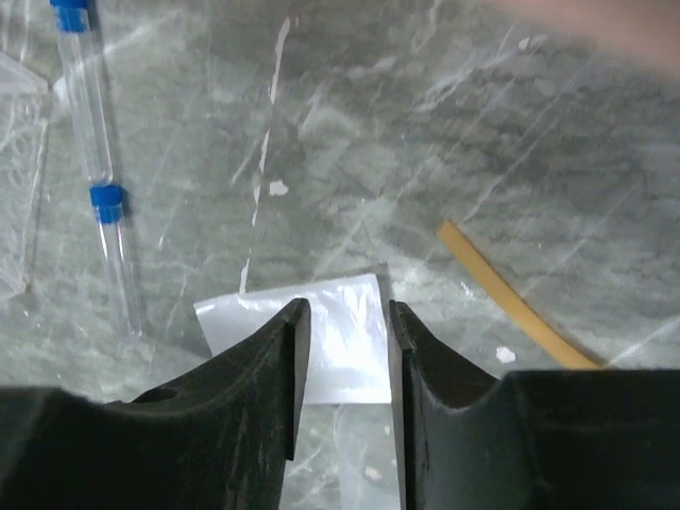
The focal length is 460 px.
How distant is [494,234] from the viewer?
16.1cm

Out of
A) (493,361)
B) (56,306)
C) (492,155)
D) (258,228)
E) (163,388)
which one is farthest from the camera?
(56,306)

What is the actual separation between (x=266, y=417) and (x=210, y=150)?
13.8cm

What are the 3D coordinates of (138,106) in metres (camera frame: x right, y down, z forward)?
(-0.089, -0.066, 0.208)

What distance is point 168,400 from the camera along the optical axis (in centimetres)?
7.1

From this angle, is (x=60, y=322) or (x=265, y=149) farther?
(x=60, y=322)

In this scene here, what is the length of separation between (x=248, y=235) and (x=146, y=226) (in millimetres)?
59

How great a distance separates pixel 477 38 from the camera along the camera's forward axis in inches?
5.66

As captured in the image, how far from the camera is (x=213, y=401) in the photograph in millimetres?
70

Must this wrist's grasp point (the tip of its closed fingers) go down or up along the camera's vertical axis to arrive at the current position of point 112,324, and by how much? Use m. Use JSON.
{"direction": "down", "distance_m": 0.021}

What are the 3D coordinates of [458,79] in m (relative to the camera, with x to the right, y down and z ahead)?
(0.039, -0.058, 0.150)

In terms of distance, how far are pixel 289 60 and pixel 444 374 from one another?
13.5cm

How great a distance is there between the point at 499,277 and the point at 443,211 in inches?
1.23

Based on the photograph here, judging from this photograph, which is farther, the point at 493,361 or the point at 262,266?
the point at 262,266

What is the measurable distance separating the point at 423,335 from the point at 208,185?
13.5 cm

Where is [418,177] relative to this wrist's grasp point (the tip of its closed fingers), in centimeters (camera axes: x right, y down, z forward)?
(2.5, -4.6, 1.7)

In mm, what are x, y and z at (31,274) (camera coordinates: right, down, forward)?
(-182, 12, 280)

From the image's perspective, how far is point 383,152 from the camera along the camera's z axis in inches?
6.63

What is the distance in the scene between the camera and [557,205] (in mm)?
149

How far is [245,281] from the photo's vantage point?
21.4 centimetres

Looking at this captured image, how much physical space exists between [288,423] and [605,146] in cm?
12.4

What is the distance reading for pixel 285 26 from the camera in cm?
16.9

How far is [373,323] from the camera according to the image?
0.624 ft

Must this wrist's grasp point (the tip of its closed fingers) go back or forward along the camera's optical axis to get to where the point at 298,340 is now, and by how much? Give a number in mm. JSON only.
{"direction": "back", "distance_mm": 21}

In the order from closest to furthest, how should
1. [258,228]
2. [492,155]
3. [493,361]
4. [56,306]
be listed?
[492,155], [493,361], [258,228], [56,306]

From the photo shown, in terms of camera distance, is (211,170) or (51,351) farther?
(51,351)

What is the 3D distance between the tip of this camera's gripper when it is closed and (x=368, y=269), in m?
0.040
